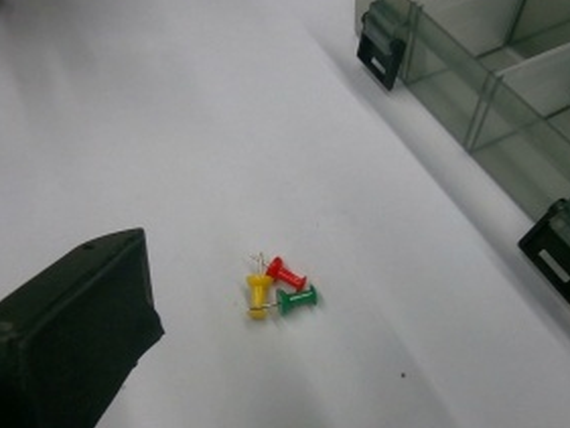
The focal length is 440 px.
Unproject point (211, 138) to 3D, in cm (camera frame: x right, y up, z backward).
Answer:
(-3.2, 3.3, -19.8)

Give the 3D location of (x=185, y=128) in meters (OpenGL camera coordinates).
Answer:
(-0.044, 0.038, -0.203)

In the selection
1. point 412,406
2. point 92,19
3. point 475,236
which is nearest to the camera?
point 412,406

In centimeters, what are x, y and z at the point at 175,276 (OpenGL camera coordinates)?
(-3.9, -2.3, -16.2)

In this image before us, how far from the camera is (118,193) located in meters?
0.186

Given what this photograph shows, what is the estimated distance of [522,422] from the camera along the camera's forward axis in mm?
124

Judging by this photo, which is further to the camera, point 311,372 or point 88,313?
point 311,372

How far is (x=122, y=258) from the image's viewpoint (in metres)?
0.080

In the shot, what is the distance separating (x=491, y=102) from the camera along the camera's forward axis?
151 mm

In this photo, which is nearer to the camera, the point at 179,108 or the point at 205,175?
the point at 205,175

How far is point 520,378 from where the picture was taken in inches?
5.13

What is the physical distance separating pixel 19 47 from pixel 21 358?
24.2cm

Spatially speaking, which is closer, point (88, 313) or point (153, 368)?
point (88, 313)

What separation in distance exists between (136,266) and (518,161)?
0.438ft

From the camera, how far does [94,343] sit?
2.84 inches

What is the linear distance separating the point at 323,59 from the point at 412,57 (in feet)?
0.172

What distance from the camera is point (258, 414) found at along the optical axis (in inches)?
5.26

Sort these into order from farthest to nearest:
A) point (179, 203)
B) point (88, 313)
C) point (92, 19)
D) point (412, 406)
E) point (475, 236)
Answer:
point (92, 19), point (179, 203), point (475, 236), point (412, 406), point (88, 313)

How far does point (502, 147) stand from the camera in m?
0.157

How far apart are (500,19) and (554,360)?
6.03 inches

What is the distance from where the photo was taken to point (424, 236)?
0.530ft

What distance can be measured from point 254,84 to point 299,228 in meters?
0.085
